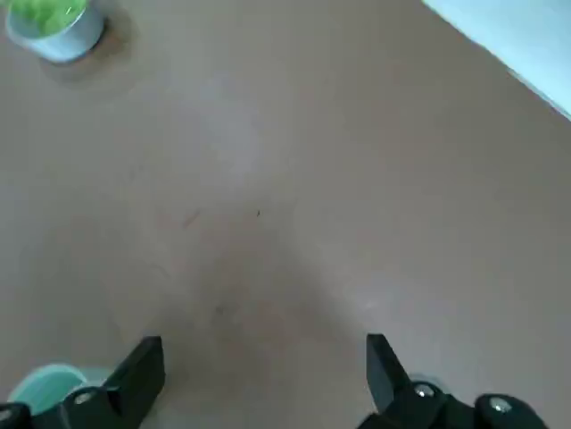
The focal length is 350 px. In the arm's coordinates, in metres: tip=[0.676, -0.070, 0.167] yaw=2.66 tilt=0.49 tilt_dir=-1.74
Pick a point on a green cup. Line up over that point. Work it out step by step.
Green cup: pixel (43, 387)
Where the gripper would land: (308, 338)
Error right in the picture ≈ -0.200 m
Error up in the picture ≈ -0.034 m
Picture right, in the arm's axes = (cos(yaw), sin(yaw)) = (cos(2.66), sin(2.66)) = (-0.886, 0.463)
Picture up, in the arm's axes = (-sin(yaw), cos(yaw)) = (-0.463, -0.886)
Move = error right × picture right + error up × picture up = -0.200 × (-0.886, 0.463) + (-0.034) × (-0.463, -0.886) = (0.193, -0.062) m
Target = tip + move = (0.676, -0.070) + (0.193, -0.062) = (0.869, -0.132) m
Distance to move = √(0.193² + (-0.062)²) = 0.203 m
Lined up before the move (within 0.02 m)? 0.203 ≥ 0.02, so no
